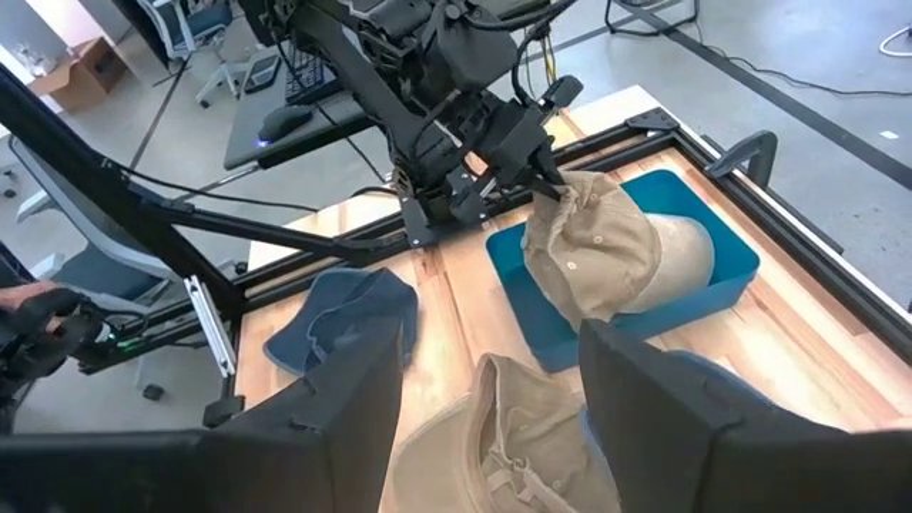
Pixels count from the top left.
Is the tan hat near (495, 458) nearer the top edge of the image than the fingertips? no
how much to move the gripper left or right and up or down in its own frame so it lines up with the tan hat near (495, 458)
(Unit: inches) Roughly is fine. right by 1 in, down by 12 in
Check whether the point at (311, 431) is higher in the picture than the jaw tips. no
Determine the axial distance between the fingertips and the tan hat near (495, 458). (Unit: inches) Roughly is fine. approx. 11 in
